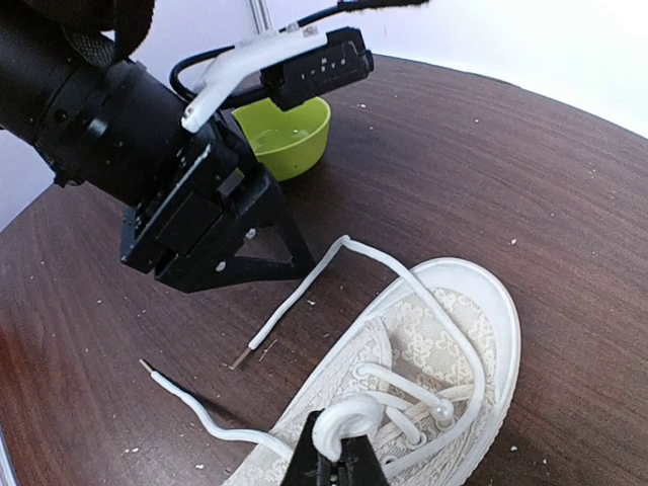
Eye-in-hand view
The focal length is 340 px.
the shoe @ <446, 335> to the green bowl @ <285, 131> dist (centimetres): 27
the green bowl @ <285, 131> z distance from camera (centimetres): 35
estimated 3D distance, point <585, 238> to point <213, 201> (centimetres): 28
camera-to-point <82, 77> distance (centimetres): 10
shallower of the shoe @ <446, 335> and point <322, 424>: point <322, 424>
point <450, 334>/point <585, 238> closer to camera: point <450, 334>
